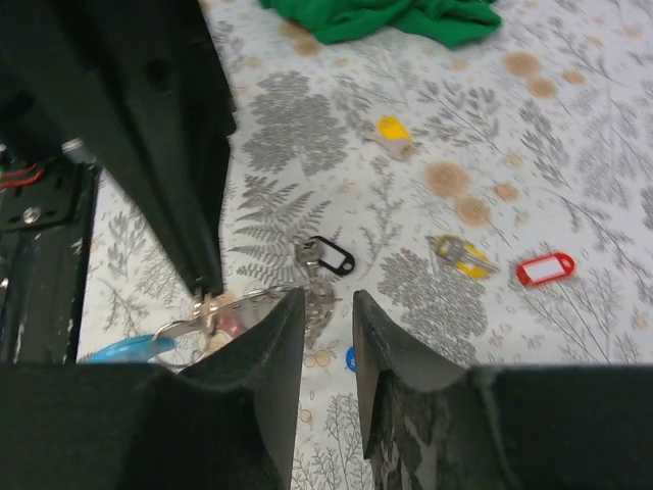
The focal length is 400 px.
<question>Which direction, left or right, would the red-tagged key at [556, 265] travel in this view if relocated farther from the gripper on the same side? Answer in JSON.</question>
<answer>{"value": "right"}</answer>
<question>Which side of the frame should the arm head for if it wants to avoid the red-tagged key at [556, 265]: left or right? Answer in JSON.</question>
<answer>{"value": "left"}</answer>
